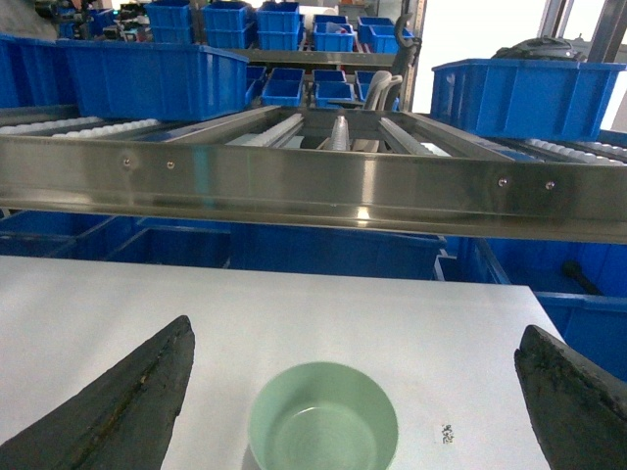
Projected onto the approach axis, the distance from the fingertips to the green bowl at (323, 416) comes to 15 cm.
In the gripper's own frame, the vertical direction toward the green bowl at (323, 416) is down.
